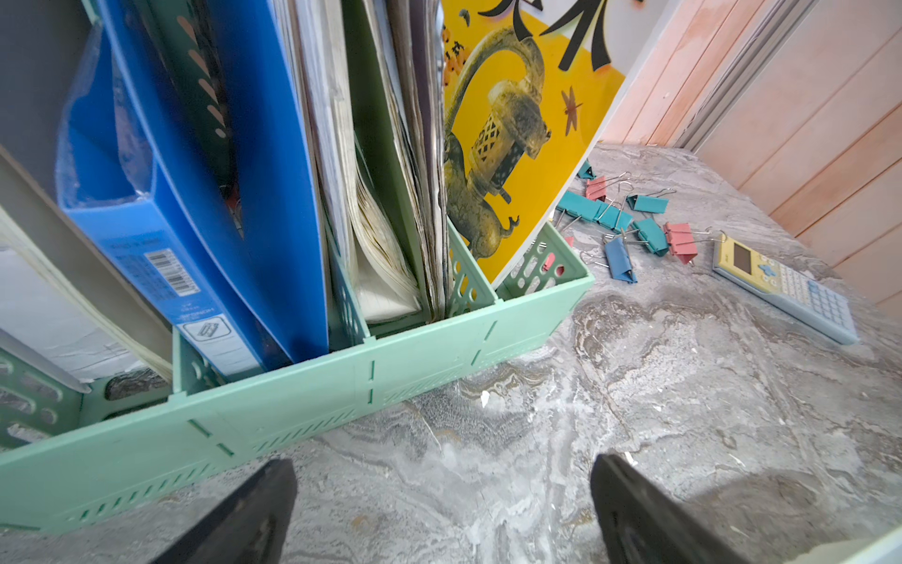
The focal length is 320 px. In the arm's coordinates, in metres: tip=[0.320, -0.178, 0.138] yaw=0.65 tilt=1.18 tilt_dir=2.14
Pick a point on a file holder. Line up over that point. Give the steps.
File holder: pixel (389, 362)
Going straight down, the gripper lands at: (403, 521)
Offset right in the image: about -0.019 m
Offset up in the image: about 0.061 m
Image right, in the arm's axes = (cos(yaw), sin(yaw)) = (cos(0.65), sin(0.65)) = (0.796, 0.605)
Image up, in the arm's axes = (-sin(yaw), cos(yaw)) = (-0.605, 0.796)
Move = offset right * image right + offset up * image up = -0.019 * (0.796, 0.605) + 0.061 * (-0.605, 0.796) = (-0.052, 0.037) m
Goal = tip + move = (0.320, -0.178) + (-0.052, 0.037) = (0.268, -0.141) m
Distance to move = sqrt((-0.052)^2 + 0.037^2) = 0.064 m
Lined up before moving (within 0.02 m)? 0.064 >= 0.02, so no
